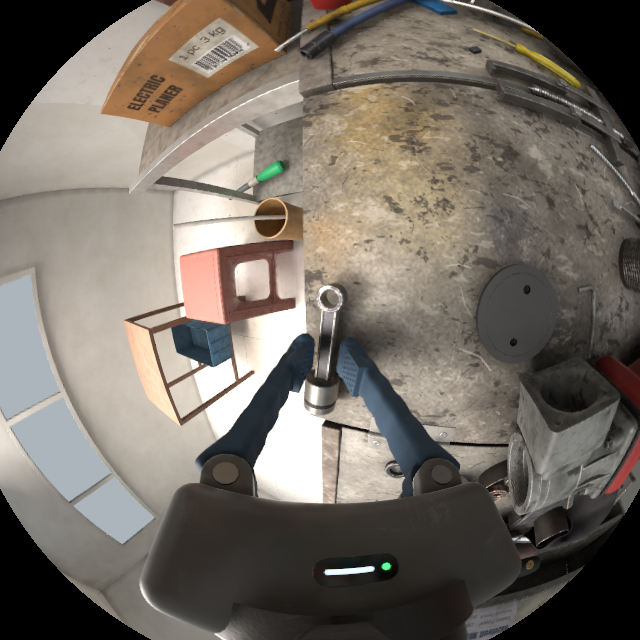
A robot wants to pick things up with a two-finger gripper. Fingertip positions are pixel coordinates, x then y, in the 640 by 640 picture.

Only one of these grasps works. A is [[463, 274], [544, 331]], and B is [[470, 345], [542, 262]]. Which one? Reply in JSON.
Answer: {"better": "B", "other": "blocked"}

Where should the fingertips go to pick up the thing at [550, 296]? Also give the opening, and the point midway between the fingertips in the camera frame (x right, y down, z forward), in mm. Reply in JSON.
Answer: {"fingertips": [[470, 342], [555, 289]], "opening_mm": 87, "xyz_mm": [146, -3, 115]}

